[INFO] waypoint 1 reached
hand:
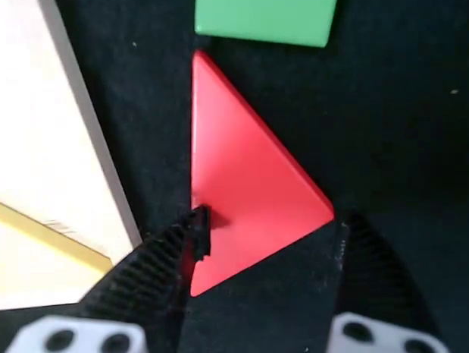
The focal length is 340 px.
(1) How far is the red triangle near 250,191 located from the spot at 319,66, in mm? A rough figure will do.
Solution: 46 mm
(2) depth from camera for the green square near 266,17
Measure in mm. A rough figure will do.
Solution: 87 mm
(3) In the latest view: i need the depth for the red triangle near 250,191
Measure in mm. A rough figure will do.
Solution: 121 mm
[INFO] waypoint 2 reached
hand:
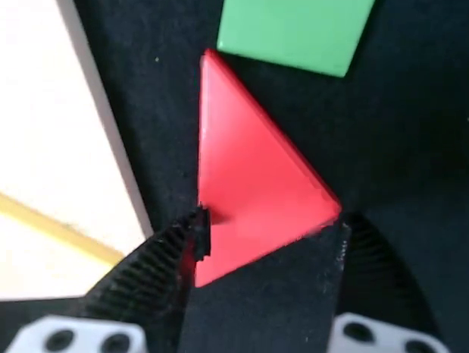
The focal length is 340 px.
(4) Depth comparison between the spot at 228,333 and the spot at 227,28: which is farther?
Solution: The spot at 228,333
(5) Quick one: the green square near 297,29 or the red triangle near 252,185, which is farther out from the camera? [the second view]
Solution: The red triangle
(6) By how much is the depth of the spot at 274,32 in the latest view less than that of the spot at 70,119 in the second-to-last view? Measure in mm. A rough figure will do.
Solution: 23 mm
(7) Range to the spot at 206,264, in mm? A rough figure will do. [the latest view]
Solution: 142 mm
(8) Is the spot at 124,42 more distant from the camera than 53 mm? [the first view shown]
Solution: Yep
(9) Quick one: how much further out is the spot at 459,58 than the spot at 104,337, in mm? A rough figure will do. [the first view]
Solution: 25 mm
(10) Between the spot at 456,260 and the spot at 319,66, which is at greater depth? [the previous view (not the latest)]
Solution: The spot at 456,260
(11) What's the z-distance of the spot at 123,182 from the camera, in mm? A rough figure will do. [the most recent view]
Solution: 125 mm
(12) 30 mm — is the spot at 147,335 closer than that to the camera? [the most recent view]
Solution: Nope
